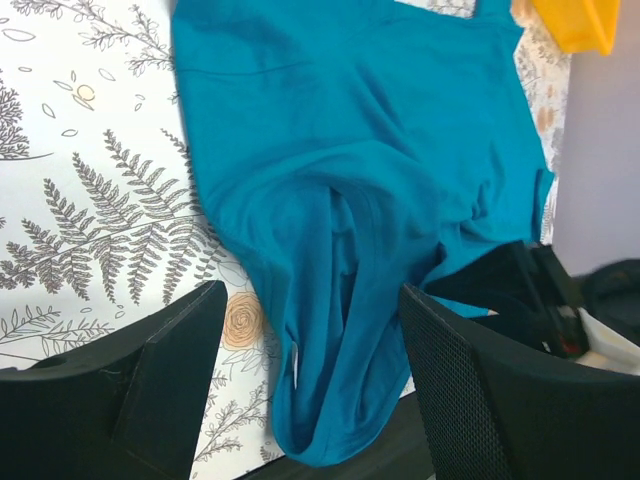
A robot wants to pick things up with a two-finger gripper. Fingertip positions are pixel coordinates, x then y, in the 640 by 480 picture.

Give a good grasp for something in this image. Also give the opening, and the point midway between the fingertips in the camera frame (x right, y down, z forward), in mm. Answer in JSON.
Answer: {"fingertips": [[252, 284], [290, 244]], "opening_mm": 38, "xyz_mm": [-26, 13, 251]}

